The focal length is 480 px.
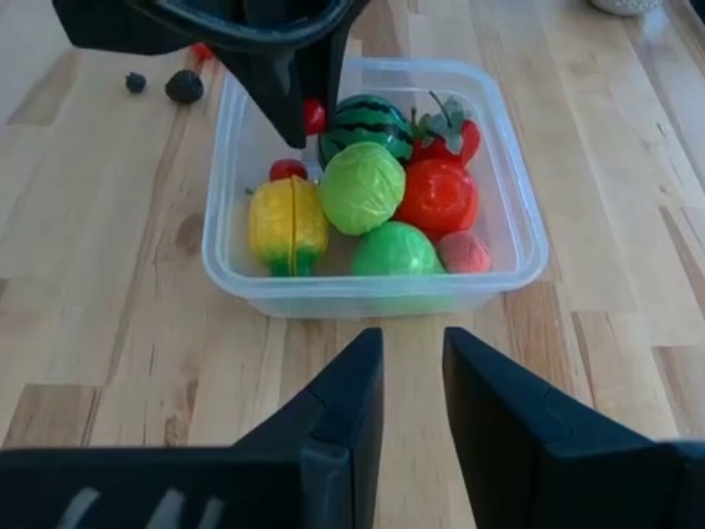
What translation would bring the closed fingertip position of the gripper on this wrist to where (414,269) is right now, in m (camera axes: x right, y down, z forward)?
(0.018, -0.017, 0.141)

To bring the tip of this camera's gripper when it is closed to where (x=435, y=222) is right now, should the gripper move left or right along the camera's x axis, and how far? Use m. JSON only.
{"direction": "right", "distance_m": 0.035}

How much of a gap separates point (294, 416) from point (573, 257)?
30.5 cm

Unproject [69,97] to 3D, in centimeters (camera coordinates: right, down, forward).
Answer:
(-21.8, -12.9, 37.5)

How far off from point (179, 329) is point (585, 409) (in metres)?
0.250

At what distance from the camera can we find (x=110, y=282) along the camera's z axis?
0.291 metres

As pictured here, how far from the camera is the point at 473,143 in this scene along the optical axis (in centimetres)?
30.0

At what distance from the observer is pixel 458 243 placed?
276 millimetres

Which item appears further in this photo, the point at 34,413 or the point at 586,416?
the point at 34,413

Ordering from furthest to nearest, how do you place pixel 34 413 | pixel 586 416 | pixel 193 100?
pixel 193 100 > pixel 34 413 > pixel 586 416

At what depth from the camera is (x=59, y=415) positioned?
249mm

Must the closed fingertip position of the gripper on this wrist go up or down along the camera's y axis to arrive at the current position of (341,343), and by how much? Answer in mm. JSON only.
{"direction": "down", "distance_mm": 26}

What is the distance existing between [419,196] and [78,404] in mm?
217

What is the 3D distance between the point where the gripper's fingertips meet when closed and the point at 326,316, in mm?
176

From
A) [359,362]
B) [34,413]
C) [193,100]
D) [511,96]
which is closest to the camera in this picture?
[359,362]

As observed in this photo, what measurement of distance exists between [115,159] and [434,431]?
28.2cm

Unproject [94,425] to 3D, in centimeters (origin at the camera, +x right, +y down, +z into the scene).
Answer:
(-13.1, 8.2, 24.7)

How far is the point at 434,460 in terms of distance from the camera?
0.248 m

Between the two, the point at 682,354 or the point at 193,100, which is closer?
the point at 682,354

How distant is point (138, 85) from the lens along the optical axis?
38.1 cm

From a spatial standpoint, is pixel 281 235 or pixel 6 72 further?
pixel 6 72

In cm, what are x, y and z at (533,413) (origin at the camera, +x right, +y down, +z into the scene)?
(2.5, 2.1, 6.5)

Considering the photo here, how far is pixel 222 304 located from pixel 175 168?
0.118m

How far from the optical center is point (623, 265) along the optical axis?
1.064 feet

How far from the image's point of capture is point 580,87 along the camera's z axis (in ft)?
1.418

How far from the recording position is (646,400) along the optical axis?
0.892 feet

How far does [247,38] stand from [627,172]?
34.1 cm
